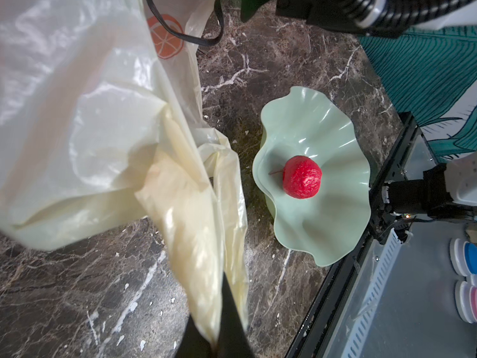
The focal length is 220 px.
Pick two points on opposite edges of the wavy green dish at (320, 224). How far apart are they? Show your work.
True size ≈ 21.3 cm
Edge pixels: (283, 97), (343, 256)
Apparent size = sqrt((343 - 283)^2 + (256 - 97)^2) = 170 px
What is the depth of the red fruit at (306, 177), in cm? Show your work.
True size ≈ 4.9 cm
Edge pixels: (283, 174), (320, 180)
Apparent size = sqrt((320 - 283)^2 + (180 - 174)^2) = 37 px
Depth = focal length * true size / apparent size = 220 * 4.9 / 37 = 29.1 cm
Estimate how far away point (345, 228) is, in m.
0.315
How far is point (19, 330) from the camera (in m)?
0.178
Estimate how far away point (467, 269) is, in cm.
53.6
